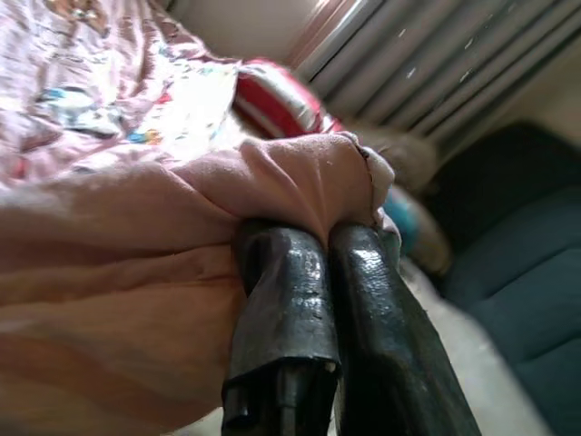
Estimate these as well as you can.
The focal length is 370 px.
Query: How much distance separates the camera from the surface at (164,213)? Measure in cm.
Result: 9.9 cm
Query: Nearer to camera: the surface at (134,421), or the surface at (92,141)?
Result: The surface at (134,421)
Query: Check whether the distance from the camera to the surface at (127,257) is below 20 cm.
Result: Yep
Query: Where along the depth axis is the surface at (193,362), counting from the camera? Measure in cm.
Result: 8.8 cm
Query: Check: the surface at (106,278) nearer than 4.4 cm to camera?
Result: Nope
